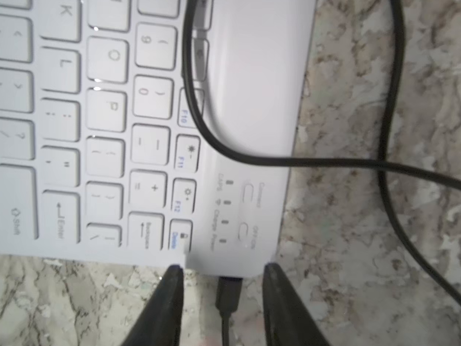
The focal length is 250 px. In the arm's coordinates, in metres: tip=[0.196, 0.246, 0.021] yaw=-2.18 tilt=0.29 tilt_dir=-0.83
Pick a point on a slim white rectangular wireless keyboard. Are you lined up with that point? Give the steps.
Slim white rectangular wireless keyboard: at (56, 158)
Going straight down, the gripper lands at: (216, 259)
Error right in the picture: about -0.063 m
Error up in the picture: about 0.043 m
Picture right, in the arm's axes = (cos(yaw), sin(yaw)) = (cos(-2.18), sin(-2.18)) = (-0.572, -0.820)
Picture up, in the arm's axes = (-sin(yaw), cos(yaw)) = (0.820, -0.572)
Move = error right * picture right + error up * picture up = -0.063 * (-0.572, -0.820) + 0.043 * (0.820, -0.572) = (0.071, 0.027) m
Goal = tip + move = (0.196, 0.246) + (0.071, 0.027) = (0.267, 0.273) m
Distance to move = sqrt(0.071^2 + 0.027^2) = 0.076 m
Lined up (within 0.02 m)? 0.076 >= 0.02, so no
